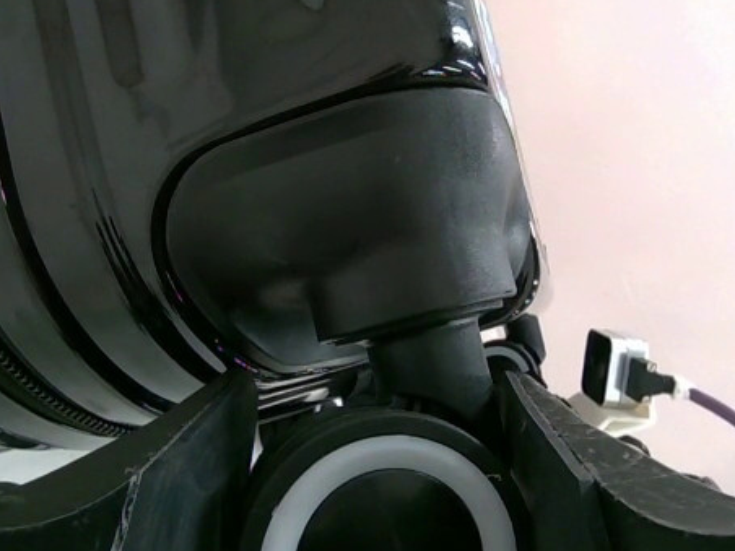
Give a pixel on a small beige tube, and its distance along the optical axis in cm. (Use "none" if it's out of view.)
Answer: none
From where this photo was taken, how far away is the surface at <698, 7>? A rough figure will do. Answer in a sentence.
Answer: The surface at <698, 7> lies at roughly 69 cm from the camera.
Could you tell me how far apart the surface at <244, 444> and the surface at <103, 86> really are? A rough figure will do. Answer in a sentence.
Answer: The surface at <244, 444> and the surface at <103, 86> sit about 8 cm from each other.
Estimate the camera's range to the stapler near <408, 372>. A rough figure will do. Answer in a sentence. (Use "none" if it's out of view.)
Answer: none
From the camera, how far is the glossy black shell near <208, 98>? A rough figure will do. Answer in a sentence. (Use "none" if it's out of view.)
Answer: Relative to the camera, the glossy black shell near <208, 98> sits at a depth of 13 cm.
